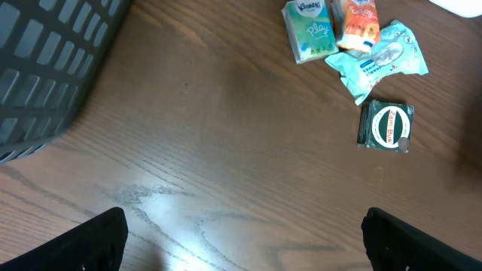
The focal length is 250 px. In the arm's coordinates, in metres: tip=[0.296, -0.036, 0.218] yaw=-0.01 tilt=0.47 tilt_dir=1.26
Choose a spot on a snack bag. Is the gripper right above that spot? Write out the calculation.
Snack bag: pixel (355, 16)
Where the gripper would land: (216, 159)
Gap right in the image ≈ 0.160 m
Gap up in the image ≈ 0.175 m
Image right, in the arm's axes = (cos(yaw), sin(yaw)) = (cos(-0.01), sin(-0.01)) = (1.000, -0.010)
Image up, in the arm's axes = (-sin(yaw), cos(yaw)) = (0.010, 1.000)
Move = gap right · image right + gap up · image up = 0.160 · (1.000, -0.010) + 0.175 · (0.010, 1.000) = (0.162, 0.173) m
Goal = tip + move = (0.296, -0.036) + (0.162, 0.173) = (0.458, 0.137) m
Distance to move = √(0.162² + 0.173²) = 0.237 m
Lined up (within 0.02 m)? 0.237 ≥ 0.02, so no
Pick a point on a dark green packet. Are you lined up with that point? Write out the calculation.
Dark green packet: pixel (385, 117)
Where the gripper would land: (216, 159)
Gap right in the image ≈ 0.221 m
Gap up in the image ≈ 0.057 m
Image right, in the arm's axes = (cos(yaw), sin(yaw)) = (cos(-0.01), sin(-0.01)) = (1.000, -0.010)
Image up, in the arm's axes = (-sin(yaw), cos(yaw)) = (0.010, 1.000)
Move = gap right · image right + gap up · image up = 0.221 · (1.000, -0.010) + 0.057 · (0.010, 1.000) = (0.222, 0.055) m
Goal = tip + move = (0.296, -0.036) + (0.222, 0.055) = (0.518, 0.019) m
Distance to move = √(0.222² + 0.055²) = 0.229 m
Lined up (within 0.02 m)? 0.229 ≥ 0.02, so no
